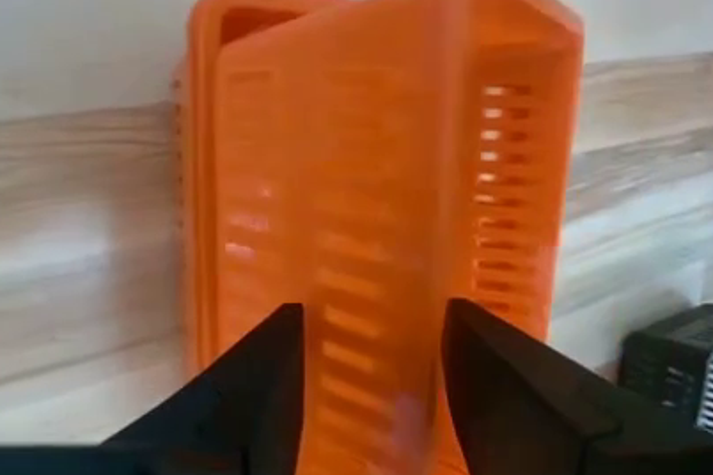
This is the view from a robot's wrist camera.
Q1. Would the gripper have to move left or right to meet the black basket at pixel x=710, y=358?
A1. Confirmed: right.

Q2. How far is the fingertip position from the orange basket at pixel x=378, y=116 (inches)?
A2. That's about 1.6 in.

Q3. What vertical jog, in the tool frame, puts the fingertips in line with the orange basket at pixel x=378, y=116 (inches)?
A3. Move the gripper 1.5 in up.

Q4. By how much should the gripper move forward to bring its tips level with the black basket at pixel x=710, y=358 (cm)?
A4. 17.1 cm from the fingertips.

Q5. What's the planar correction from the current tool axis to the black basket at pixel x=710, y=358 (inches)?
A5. Shift 8.0 in right and 4.7 in down.

